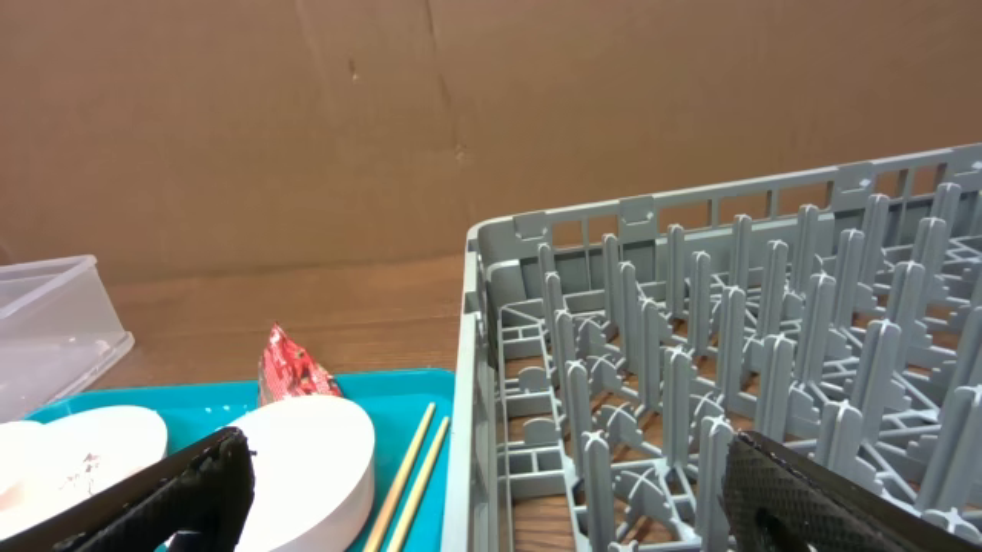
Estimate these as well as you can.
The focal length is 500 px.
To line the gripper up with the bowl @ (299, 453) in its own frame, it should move 12.6 cm to the left and 17.6 cm down.
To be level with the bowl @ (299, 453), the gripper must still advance 17.9 cm.
